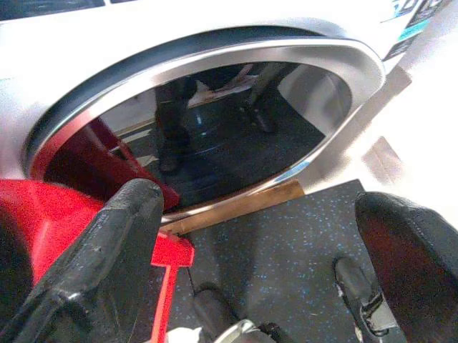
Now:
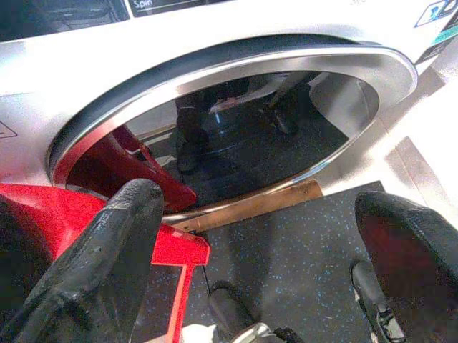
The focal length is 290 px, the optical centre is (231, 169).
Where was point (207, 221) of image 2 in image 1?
[191, 223]
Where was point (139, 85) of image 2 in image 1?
[118, 74]
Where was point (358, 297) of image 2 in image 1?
[341, 293]
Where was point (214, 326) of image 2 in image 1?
[200, 328]
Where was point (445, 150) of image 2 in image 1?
[417, 145]
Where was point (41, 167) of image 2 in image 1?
[16, 161]
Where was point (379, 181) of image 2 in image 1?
[358, 180]
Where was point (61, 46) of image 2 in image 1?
[37, 30]
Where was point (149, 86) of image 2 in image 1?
[128, 74]
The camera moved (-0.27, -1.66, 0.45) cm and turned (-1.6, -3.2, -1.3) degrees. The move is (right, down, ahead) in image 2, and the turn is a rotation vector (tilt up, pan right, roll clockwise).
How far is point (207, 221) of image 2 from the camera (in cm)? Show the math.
Same point in image 1: (191, 223)
Lens distortion: small
Corrected for the turn = (191, 223) rotated by (1.6, 3.2, 1.3) degrees = (206, 214)
Shift in y = 214 - 221 = -7 px, too small to triangulate
Estimated depth: about 70.2 cm
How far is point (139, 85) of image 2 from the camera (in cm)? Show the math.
Same point in image 1: (118, 74)
Lens distortion: small
Corrected for the turn = (118, 74) rotated by (1.6, 3.2, 1.3) degrees = (138, 65)
Shift in y = 65 - 85 = -20 px
Pixels from centre = 65 - 169 = -104 px
Depth = (focal length * move down - pixels from centre * move ahead) / shift = (290 * (-1.66) - (-104) * 0.45) / (-20) = (-481.4 - (-46.8)) / (-20) = -434.6 / (-20) = 21.7 cm
